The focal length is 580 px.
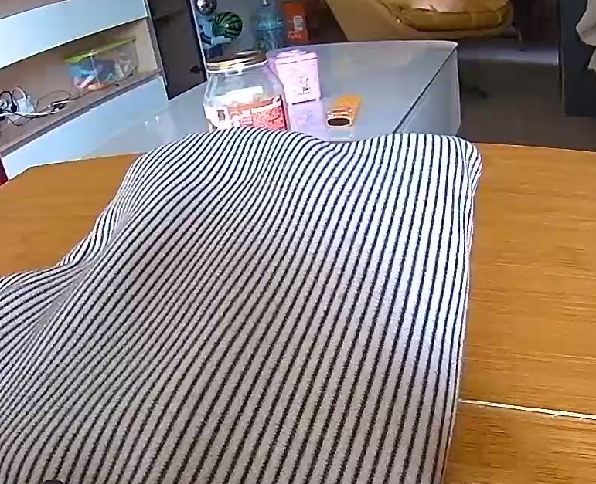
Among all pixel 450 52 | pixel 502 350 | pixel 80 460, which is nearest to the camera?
pixel 80 460

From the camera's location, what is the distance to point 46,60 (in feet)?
8.13

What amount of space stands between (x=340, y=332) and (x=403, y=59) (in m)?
1.31

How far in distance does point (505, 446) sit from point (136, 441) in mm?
116

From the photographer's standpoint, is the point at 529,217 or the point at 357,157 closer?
the point at 357,157

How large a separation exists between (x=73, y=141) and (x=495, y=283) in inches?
95.87

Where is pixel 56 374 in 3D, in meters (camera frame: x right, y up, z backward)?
(-0.086, -0.045, -0.189)

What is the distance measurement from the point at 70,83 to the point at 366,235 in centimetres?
279.5

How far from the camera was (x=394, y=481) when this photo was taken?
0.467ft

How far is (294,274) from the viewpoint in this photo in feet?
0.69

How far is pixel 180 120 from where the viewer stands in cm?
111.1

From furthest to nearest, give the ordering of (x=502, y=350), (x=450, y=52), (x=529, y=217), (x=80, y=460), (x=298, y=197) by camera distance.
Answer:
(x=450, y=52)
(x=529, y=217)
(x=298, y=197)
(x=502, y=350)
(x=80, y=460)

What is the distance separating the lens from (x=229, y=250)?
227 mm

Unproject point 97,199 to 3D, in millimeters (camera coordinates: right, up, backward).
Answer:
(-154, 37, -430)

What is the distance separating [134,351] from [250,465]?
0.217 ft

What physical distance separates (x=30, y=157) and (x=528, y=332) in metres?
2.32

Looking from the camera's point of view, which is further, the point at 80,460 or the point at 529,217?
the point at 529,217

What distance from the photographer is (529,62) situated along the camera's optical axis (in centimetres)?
315.2

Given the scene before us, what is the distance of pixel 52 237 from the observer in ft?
1.25

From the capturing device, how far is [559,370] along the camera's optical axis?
0.639 feet

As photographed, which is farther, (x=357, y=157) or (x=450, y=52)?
(x=450, y=52)

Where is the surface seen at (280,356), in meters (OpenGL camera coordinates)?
(-0.005, -0.036, -0.182)

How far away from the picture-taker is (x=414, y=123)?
0.99 metres
